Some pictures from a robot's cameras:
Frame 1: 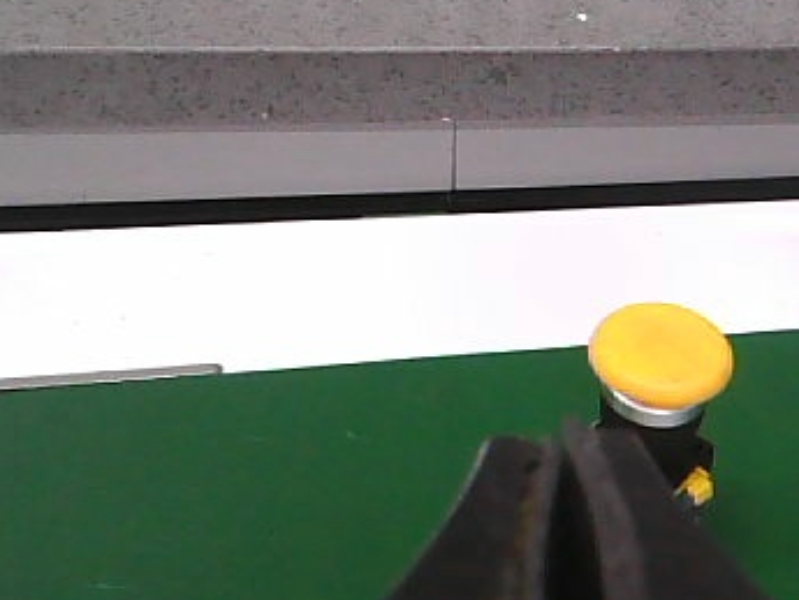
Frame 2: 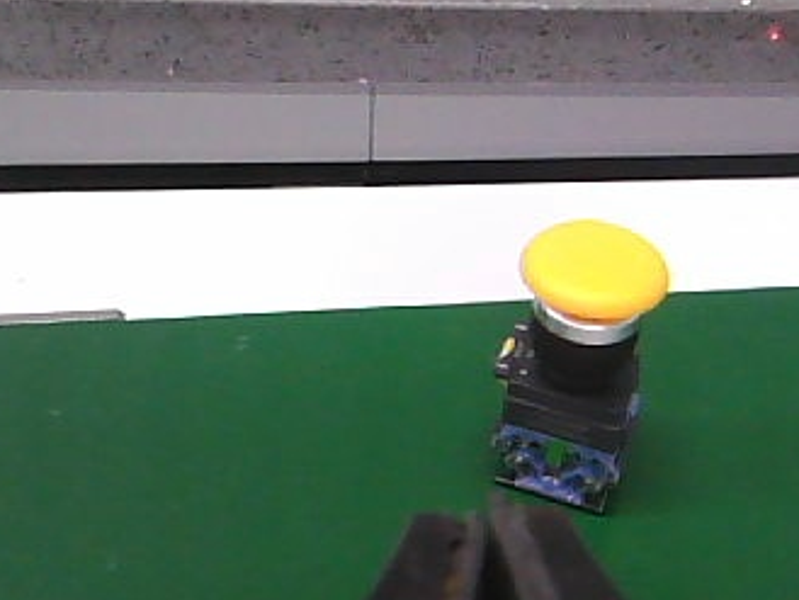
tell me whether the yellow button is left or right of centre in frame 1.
Right.
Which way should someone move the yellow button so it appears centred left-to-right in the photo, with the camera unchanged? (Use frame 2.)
Left.
